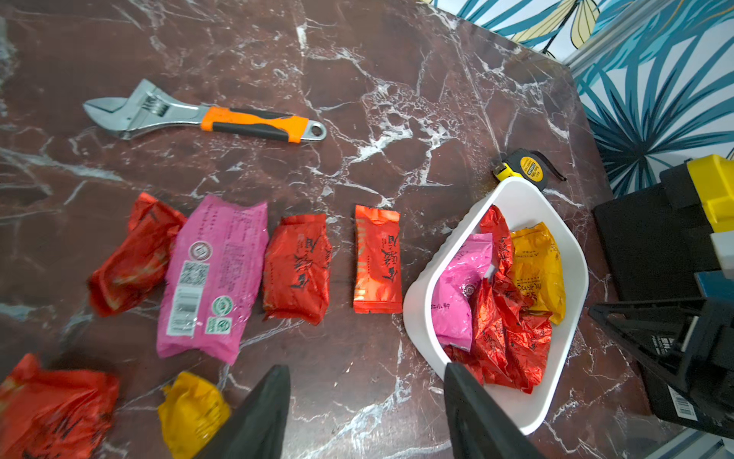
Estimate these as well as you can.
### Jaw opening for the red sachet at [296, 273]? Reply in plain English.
The red sachet at [296, 273] has a width of 5.5 centimetres.

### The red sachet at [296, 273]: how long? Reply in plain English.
Based on the photo, the length of the red sachet at [296, 273] is estimated at 8.4 centimetres.

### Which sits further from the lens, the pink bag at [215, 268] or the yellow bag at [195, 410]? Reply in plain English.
Of the yellow bag at [195, 410] and the pink bag at [215, 268], the more distant from the viewpoint is the pink bag.

